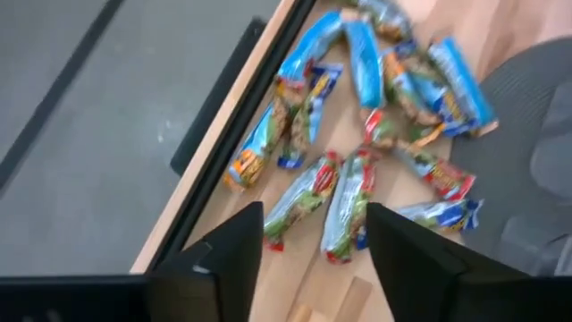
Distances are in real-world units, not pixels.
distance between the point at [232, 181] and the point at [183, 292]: 27.7 centimeters
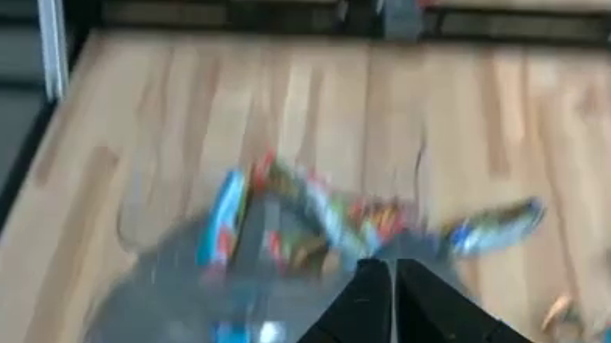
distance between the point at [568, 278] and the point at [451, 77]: 28.6 centimeters
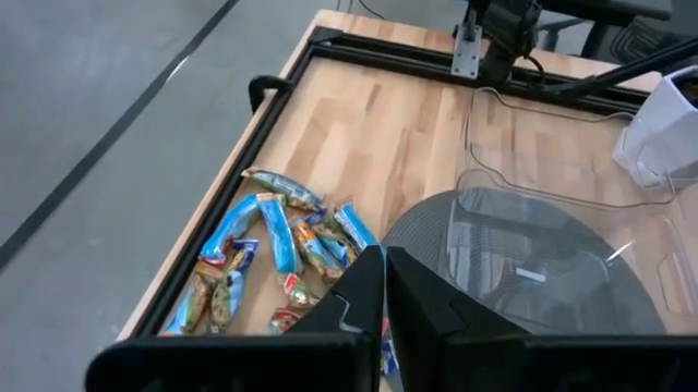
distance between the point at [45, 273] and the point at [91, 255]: 15.7 centimeters
